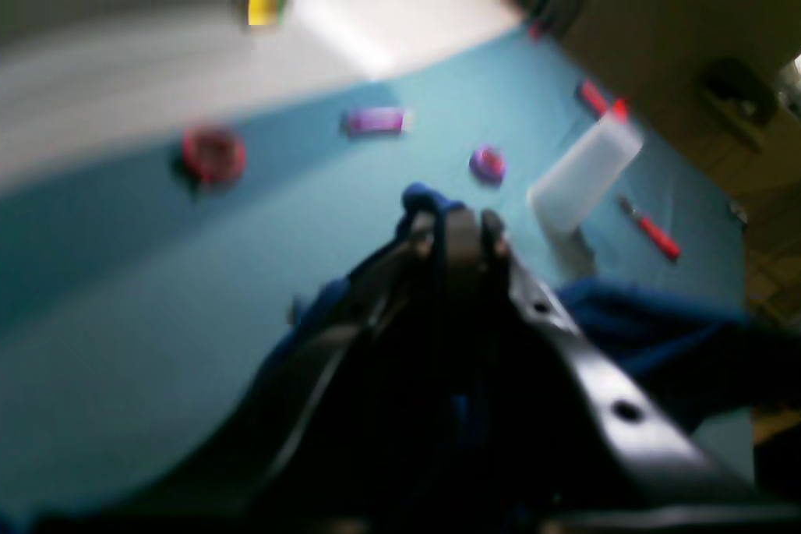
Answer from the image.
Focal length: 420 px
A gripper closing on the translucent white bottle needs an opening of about 7.0 centimetres.
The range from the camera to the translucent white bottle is 54.5 centimetres.
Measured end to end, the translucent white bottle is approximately 16.2 centimetres.
